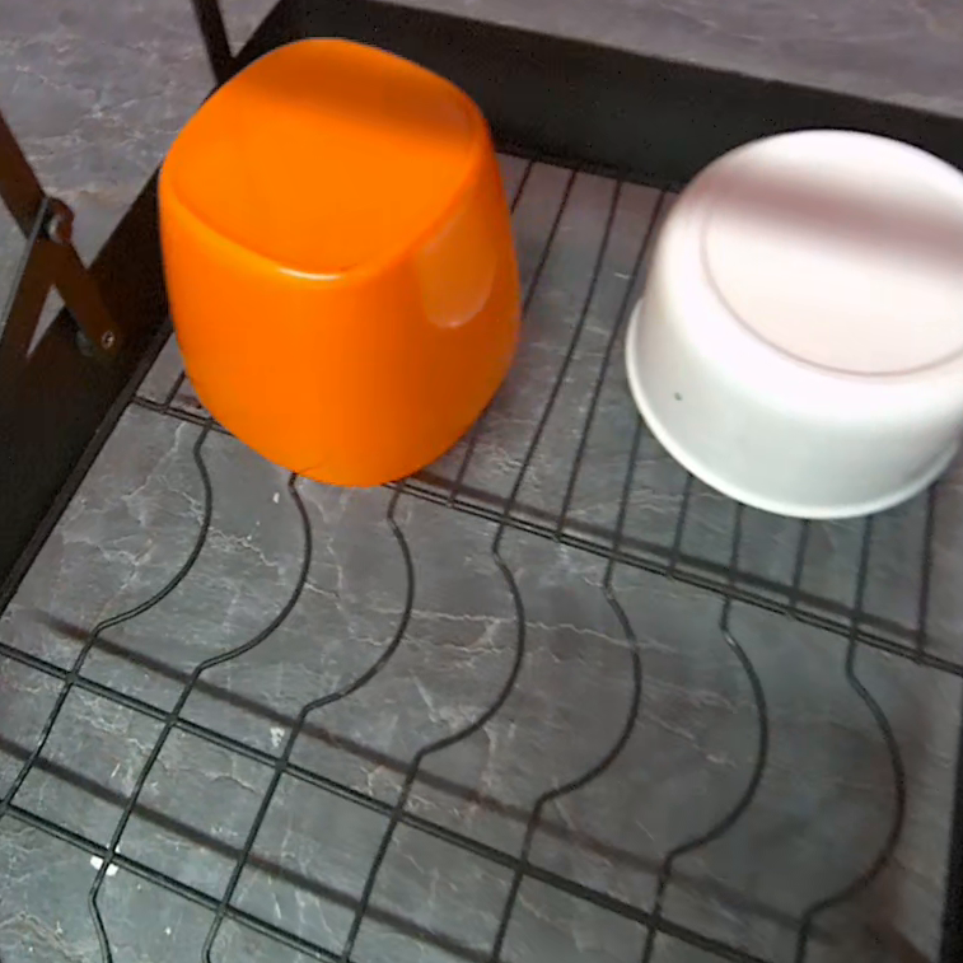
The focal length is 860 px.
1. Suppose the picture is rotated 270 degrees counterclockwise. Is the white bowl at <833, 311> then in the top or bottom half?
bottom
2. After mirroring the image left-to-right, is the white bowl at <833, 311> on the right or left side?
left
